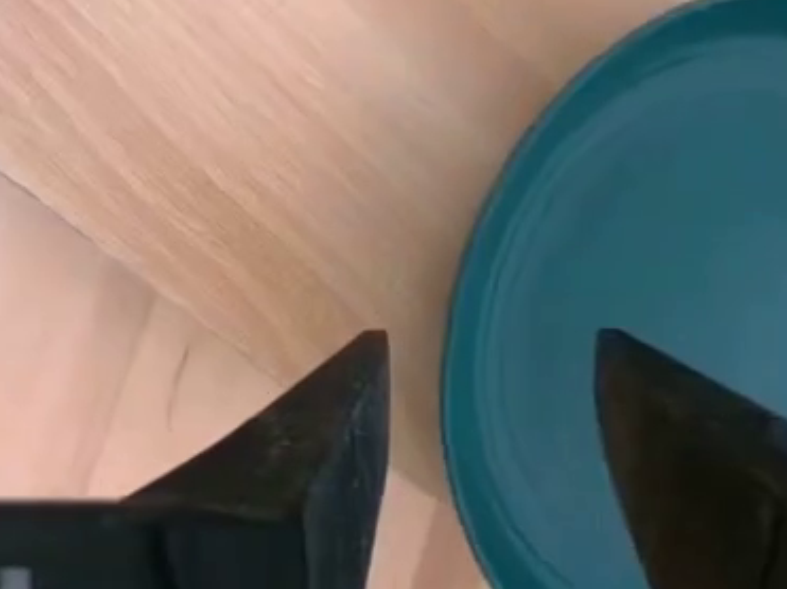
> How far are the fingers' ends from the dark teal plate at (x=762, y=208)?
4.8 inches
